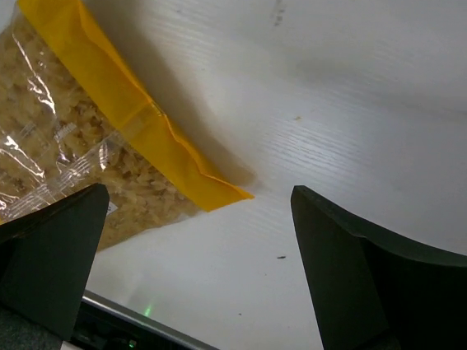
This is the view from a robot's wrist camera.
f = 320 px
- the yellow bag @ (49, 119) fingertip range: 104 mm
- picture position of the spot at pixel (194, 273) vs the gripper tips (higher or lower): lower
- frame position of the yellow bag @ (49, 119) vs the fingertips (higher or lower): higher
